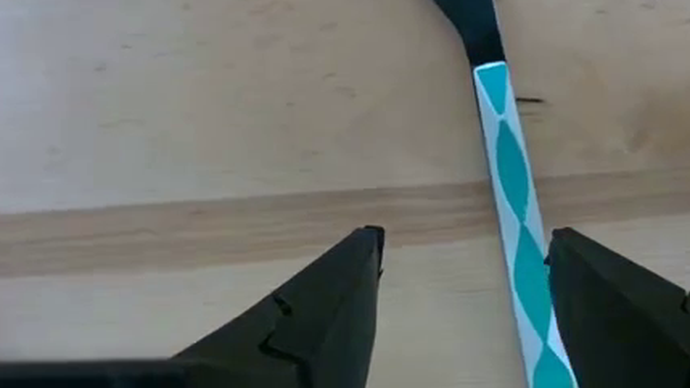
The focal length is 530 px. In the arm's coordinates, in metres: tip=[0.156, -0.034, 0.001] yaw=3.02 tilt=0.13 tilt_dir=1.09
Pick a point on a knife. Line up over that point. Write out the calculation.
Knife: pixel (502, 121)
Spot straight below the gripper: (473, 216)
Gap right in the image ≈ 0.005 m
Gap up in the image ≈ 0.028 m
Image right, in the arm's axes = (cos(yaw), sin(yaw)) = (cos(3.02), sin(3.02)) = (-0.993, 0.121)
Image up, in the arm's axes = (-sin(yaw), cos(yaw)) = (-0.121, -0.993)
Move = gap right × image right + gap up × image up = 0.005 × (-0.993, 0.121) + 0.028 × (-0.121, -0.993) = (-0.008, -0.027) m
New position = tip + move = (0.156, -0.034) + (-0.008, -0.027) = (0.148, -0.061) m
Length of the move = √((-0.008)² + (-0.027)²) = 0.028 m
Lined up to begin with (within 0.02 m)? 0.028 ≥ 0.02, so no
